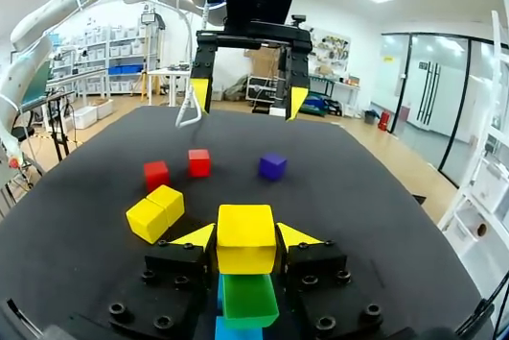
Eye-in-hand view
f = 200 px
To place the purple cube near x=273, y=163 at the yellow cube near x=148, y=221, the robot would have to move it horizontally to the left in the image.
For the green cube near x=250, y=303 to get to the yellow cube near x=148, y=221, it must be dragged across the image to the left.
For the red cube near x=199, y=158 versus the yellow cube near x=148, y=221 in the camera frame, the vertical direction is up.
The displacement taking the purple cube near x=273, y=163 to the red cube near x=199, y=158, expressed in the camera's left/right, up/down and forward/back, is 0.107 metres left, 0.008 metres up and 0.016 metres back.
Vertical direction of the red cube near x=199, y=158 from the green cube near x=250, y=303 in the frame: up
In distance from the camera, the yellow cube near x=148, y=221 compared with the purple cube near x=273, y=163 is closer.
Camera depth of the green cube near x=250, y=303 relative to the yellow cube near x=148, y=221: closer.
